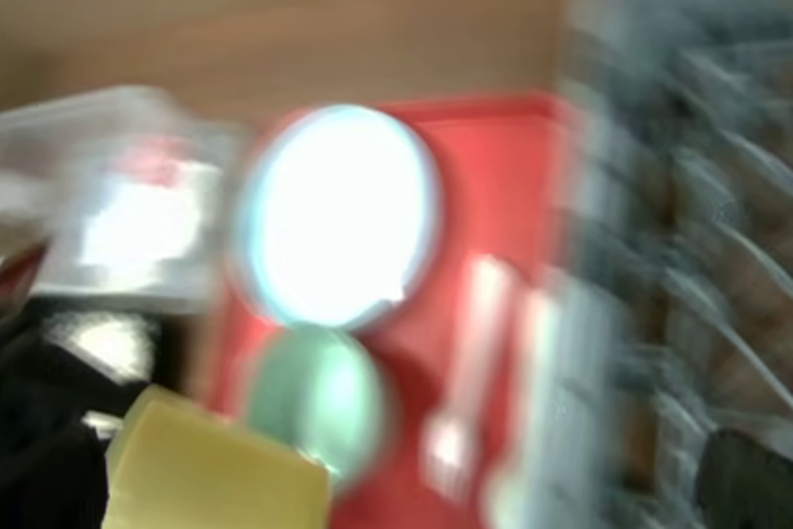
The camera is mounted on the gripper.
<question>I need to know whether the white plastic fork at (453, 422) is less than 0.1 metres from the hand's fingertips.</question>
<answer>no</answer>
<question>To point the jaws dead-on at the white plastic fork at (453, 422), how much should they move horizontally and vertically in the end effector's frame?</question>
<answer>0.032 metres to the right / 0.213 metres down</answer>
